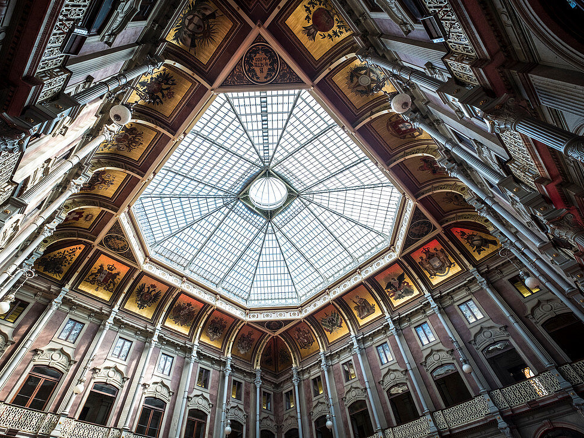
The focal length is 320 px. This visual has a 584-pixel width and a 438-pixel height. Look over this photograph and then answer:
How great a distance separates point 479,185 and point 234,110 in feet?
45.9

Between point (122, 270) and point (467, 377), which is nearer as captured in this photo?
point (467, 377)

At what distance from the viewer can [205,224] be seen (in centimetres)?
2509

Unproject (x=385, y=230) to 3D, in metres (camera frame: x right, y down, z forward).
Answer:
(7.07, 0.91, 24.37)

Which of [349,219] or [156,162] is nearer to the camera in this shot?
[156,162]

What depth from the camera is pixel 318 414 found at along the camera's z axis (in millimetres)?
22475

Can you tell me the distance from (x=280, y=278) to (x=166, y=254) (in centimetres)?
1005

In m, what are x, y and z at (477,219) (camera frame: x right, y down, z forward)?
(11.03, 0.00, 19.37)

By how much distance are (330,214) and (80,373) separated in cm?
1942

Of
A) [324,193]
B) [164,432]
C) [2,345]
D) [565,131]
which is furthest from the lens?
[324,193]

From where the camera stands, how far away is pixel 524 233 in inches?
469

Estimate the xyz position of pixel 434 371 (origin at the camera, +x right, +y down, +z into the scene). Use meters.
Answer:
(8.29, 8.93, 18.93)

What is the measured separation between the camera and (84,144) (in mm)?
11930

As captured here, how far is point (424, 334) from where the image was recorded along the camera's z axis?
20.6m

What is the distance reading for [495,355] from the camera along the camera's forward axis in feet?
56.7

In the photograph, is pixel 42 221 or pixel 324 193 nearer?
pixel 42 221

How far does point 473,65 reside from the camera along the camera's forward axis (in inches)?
311

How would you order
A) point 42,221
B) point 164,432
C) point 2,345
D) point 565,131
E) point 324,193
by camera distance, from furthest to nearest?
point 324,193 > point 164,432 > point 2,345 > point 42,221 > point 565,131

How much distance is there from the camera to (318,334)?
85.4 feet

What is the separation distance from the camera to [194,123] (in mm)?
16137

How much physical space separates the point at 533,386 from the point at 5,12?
21.9 m

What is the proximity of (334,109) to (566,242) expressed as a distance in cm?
1074

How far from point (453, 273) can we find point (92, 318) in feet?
76.7
